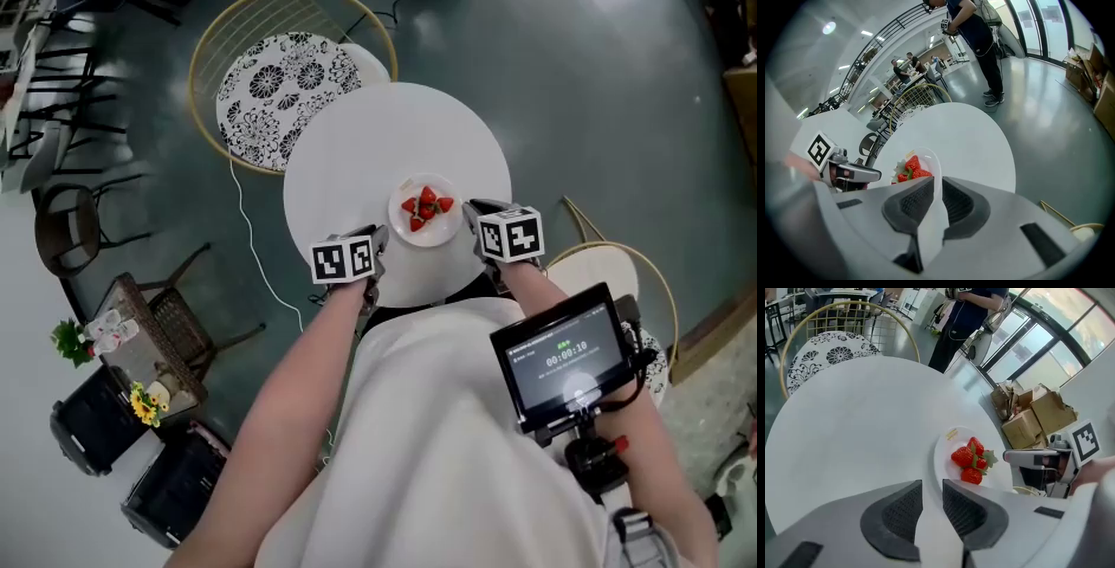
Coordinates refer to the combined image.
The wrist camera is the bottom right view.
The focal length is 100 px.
| the point at (844, 454) to the point at (885, 440) straight line (inches) | 2.3 |
| the point at (982, 378) to the plate located at (945, 450) straight line (inches) | 137.6 |
| the point at (1019, 382) to the point at (837, 463) straight line (inches) | 147.0 |
| the point at (911, 436) to the point at (882, 439) straight line (inches) | 1.8 |
